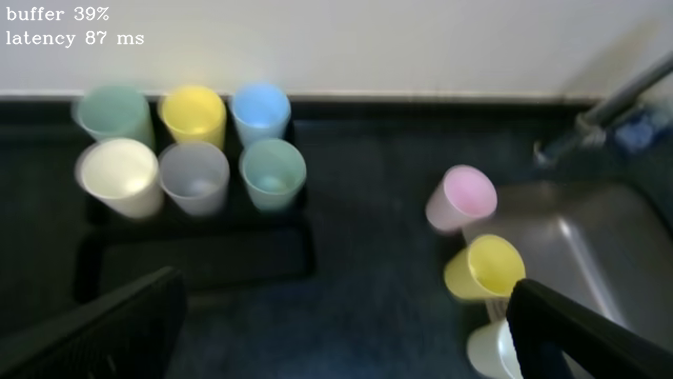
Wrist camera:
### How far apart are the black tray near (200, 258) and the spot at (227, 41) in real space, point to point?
0.261 m

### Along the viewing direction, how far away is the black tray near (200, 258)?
0.426 m

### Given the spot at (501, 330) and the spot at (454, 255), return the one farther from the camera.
the spot at (454, 255)

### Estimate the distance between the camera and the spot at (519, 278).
0.410 m

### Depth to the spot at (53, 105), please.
0.428 m

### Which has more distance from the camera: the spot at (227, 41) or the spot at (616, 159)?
the spot at (616, 159)

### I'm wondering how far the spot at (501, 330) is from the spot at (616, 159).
0.599 m

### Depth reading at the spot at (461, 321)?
0.464 m

